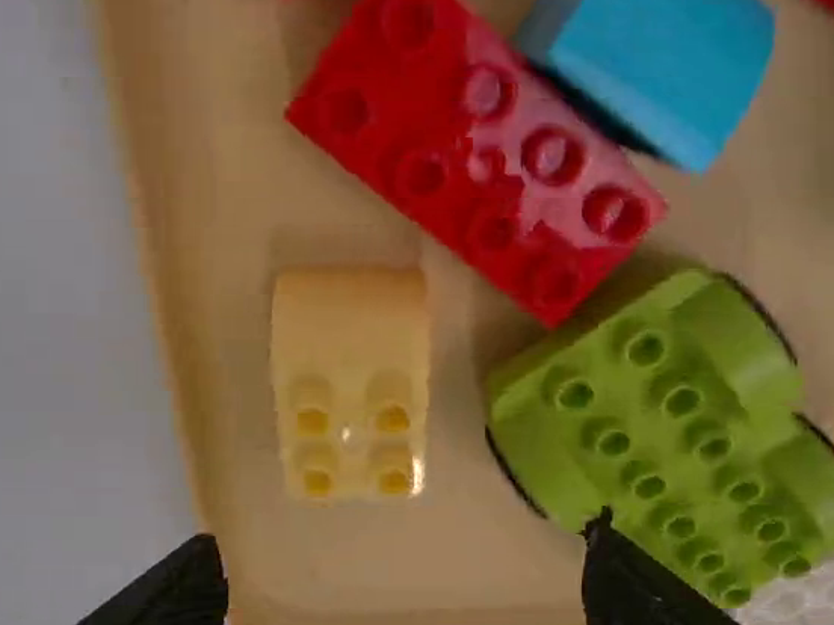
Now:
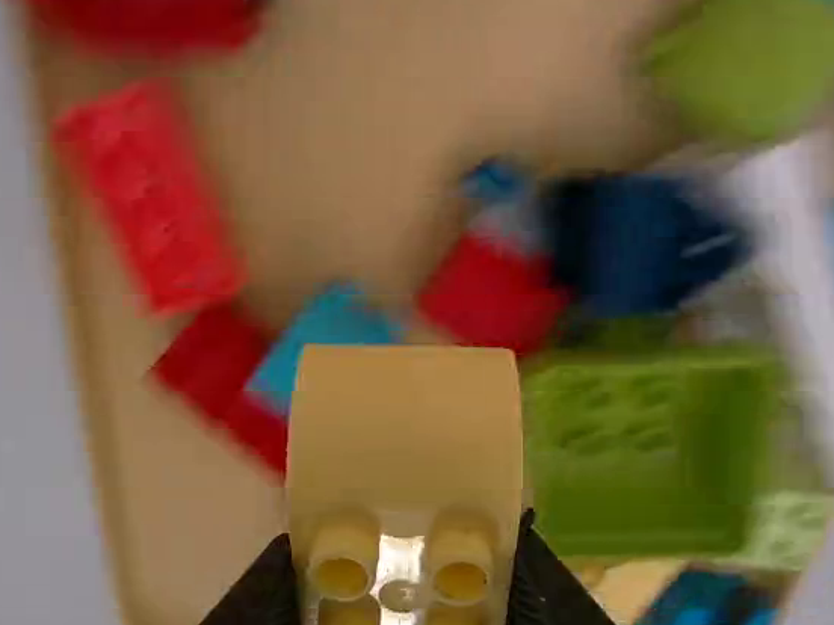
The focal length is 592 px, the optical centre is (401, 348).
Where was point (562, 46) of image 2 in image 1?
out of view
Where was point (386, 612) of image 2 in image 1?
moved
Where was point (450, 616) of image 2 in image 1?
moved
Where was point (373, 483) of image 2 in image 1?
moved
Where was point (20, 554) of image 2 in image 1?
[56, 531]
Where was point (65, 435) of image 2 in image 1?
[138, 293]
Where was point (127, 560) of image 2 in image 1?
[247, 509]
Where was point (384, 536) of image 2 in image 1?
moved
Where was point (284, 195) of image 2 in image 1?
out of view
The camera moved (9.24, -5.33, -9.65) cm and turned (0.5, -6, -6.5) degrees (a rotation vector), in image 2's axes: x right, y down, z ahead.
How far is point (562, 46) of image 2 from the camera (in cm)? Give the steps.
Match in image 1: out of view, so can't triangulate
Estimated depth ~ 15.8 cm
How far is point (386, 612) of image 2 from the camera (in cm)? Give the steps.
Match in image 1: it moved, so can't triangulate
Estimated depth ~ 8.6 cm
